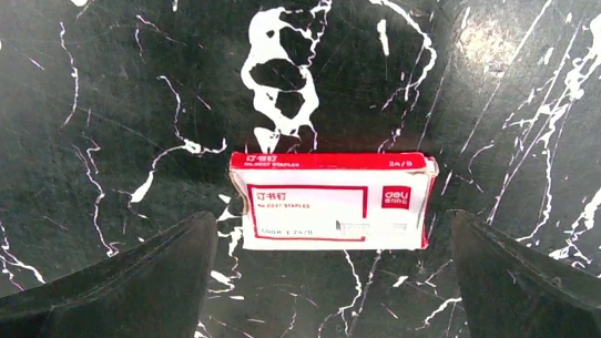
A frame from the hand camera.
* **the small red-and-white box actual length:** 0.067 m
